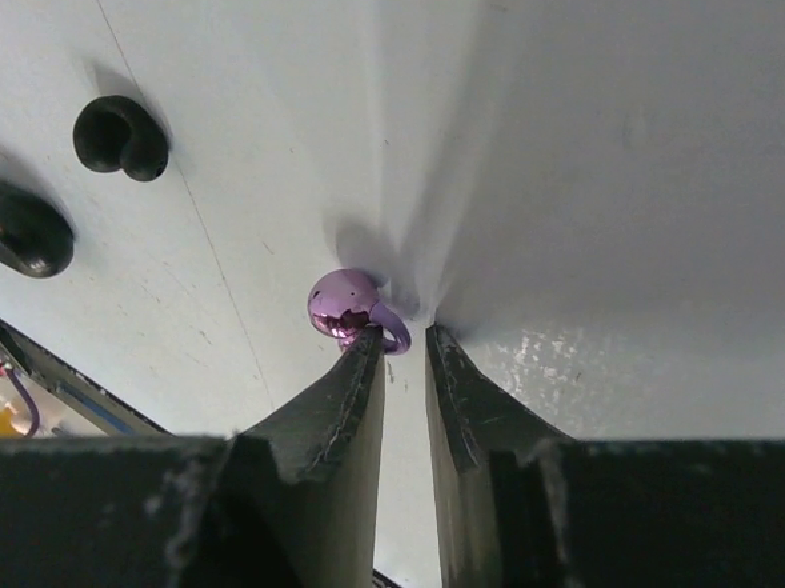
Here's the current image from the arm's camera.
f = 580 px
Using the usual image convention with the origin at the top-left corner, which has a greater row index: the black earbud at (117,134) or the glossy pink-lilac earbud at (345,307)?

the glossy pink-lilac earbud

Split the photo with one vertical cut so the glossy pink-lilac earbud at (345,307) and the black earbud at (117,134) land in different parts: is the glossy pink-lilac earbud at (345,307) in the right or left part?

right

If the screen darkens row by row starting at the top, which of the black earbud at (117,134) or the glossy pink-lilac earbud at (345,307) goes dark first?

the black earbud

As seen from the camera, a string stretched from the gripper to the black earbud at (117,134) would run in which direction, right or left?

left

